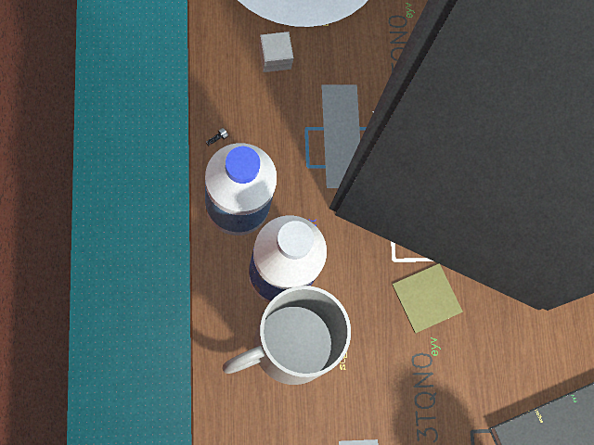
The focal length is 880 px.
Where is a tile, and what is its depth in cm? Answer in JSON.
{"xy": [427, 298], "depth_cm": 87.9}
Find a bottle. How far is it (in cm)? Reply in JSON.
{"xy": [286, 256], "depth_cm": 72.8}
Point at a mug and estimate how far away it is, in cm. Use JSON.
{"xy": [298, 336], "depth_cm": 85.6}
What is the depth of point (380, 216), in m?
0.835
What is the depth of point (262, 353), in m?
0.762
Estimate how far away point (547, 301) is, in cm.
85.4
